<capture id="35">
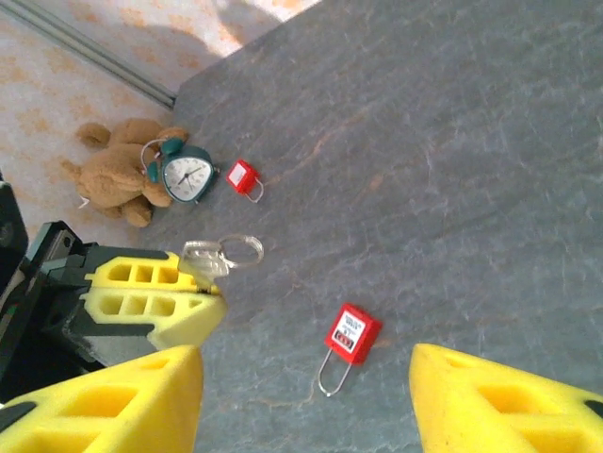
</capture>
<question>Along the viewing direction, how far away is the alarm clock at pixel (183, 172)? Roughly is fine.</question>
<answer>589 millimeters</answer>
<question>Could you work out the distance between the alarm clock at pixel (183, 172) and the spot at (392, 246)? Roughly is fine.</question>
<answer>374 millimeters</answer>
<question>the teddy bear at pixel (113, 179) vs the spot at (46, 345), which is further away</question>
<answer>The teddy bear at pixel (113, 179)</answer>
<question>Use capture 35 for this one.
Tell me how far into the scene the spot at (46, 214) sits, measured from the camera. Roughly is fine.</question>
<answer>687 millimeters</answer>
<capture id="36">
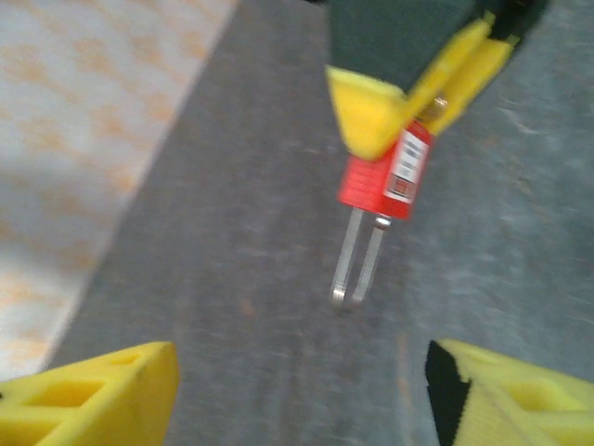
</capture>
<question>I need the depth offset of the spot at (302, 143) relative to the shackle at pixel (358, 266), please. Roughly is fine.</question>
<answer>112 millimeters</answer>
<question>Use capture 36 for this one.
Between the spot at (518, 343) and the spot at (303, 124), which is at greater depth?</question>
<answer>The spot at (303, 124)</answer>
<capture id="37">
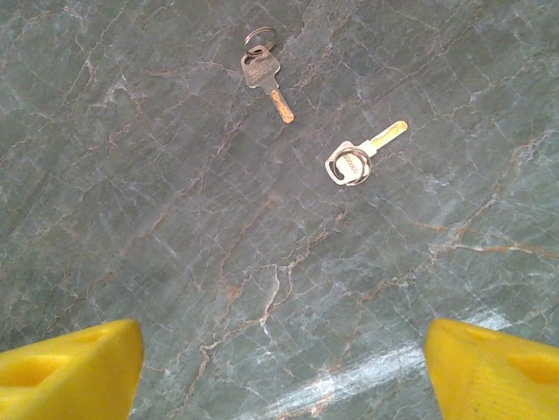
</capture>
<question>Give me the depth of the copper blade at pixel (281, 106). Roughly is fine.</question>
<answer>215 millimeters</answer>
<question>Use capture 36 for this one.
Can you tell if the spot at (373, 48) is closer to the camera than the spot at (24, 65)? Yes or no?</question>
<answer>Yes</answer>
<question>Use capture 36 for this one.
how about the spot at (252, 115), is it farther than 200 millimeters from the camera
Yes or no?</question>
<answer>Yes</answer>
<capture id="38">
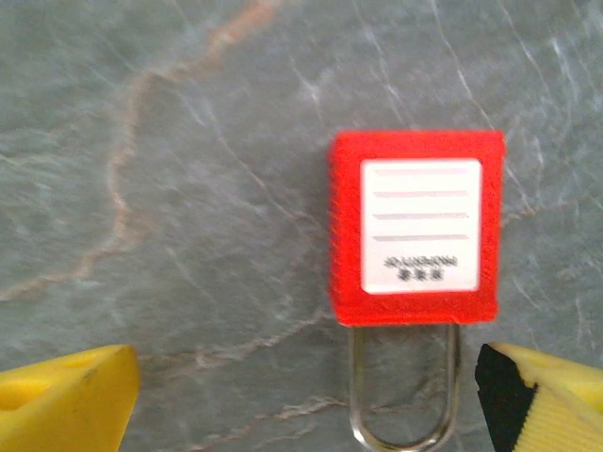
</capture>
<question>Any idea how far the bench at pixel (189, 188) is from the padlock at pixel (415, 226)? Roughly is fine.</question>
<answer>60 millimeters</answer>
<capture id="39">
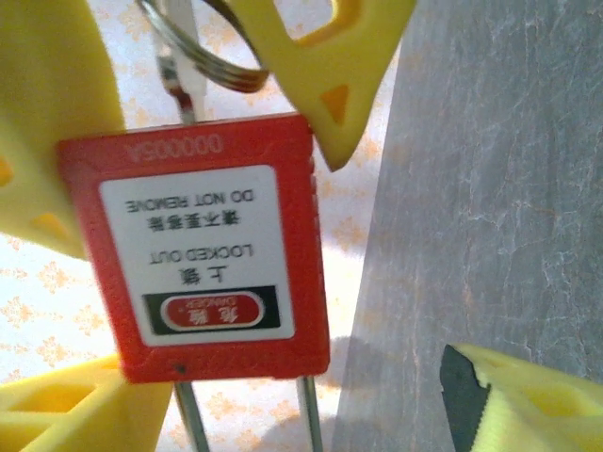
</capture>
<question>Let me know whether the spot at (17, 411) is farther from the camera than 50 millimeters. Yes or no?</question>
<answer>Yes</answer>
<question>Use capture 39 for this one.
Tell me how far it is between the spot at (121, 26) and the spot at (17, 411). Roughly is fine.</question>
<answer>638 millimeters</answer>
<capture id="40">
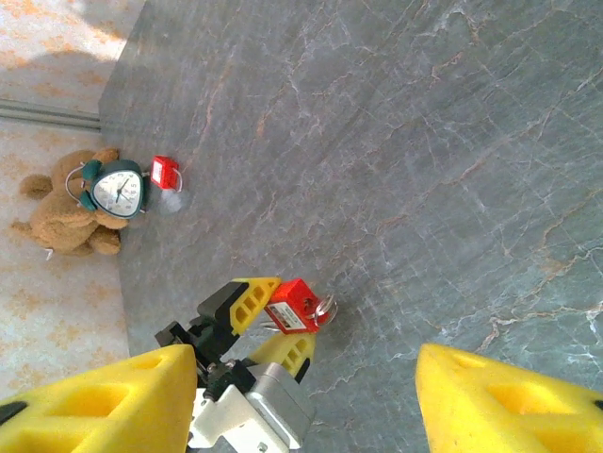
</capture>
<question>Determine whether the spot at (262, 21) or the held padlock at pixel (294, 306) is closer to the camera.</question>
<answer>The held padlock at pixel (294, 306)</answer>
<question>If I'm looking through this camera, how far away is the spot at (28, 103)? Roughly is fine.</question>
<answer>774 millimeters</answer>
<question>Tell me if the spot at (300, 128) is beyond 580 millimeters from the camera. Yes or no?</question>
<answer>No</answer>
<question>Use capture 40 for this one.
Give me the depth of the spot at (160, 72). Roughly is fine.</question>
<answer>562 millimeters</answer>
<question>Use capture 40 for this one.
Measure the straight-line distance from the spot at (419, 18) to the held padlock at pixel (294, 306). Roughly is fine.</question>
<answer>217 millimeters</answer>
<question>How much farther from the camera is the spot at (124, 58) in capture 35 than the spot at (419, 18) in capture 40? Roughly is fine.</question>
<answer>547 millimeters</answer>
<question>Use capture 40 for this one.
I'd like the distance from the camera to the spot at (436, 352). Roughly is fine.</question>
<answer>83 millimeters</answer>
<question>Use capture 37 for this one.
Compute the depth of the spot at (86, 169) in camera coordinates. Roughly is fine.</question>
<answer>249 millimeters</answer>
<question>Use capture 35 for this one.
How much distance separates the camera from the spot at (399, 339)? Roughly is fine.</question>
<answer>334 millimeters</answer>
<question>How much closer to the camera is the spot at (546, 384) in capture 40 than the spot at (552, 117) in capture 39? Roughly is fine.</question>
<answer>146 millimeters</answer>
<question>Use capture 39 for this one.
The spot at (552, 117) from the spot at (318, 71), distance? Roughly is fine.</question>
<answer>226 millimeters</answer>
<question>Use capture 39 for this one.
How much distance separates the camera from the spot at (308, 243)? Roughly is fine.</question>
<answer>57 millimeters</answer>
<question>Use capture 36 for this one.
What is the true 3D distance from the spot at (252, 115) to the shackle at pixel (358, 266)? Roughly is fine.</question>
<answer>301 millimeters</answer>
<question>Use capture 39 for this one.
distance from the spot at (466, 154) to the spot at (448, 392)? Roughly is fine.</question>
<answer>270 millimeters</answer>
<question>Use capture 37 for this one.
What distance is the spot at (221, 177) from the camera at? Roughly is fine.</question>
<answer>225 millimeters</answer>
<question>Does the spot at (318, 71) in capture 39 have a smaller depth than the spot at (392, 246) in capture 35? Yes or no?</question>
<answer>Yes</answer>
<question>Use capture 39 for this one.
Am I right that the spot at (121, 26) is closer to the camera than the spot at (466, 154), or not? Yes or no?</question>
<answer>No</answer>
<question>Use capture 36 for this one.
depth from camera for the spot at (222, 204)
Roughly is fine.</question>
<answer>484 millimeters</answer>
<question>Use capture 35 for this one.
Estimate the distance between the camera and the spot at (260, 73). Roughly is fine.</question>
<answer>633 millimeters</answer>
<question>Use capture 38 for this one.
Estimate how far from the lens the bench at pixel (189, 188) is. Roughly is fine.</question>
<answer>102 millimeters</answer>
